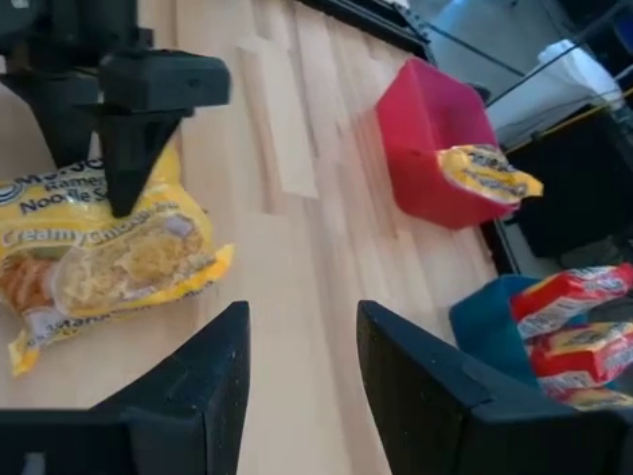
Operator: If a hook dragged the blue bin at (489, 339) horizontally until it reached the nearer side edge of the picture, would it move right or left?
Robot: right
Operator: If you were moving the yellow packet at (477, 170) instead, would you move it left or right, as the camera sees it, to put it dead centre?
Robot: left
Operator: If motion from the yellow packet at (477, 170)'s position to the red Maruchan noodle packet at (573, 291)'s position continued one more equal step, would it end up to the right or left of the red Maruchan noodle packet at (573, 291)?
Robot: right
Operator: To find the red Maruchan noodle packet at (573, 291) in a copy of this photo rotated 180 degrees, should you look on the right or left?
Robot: left
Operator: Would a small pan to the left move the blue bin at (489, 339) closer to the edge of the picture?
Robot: yes
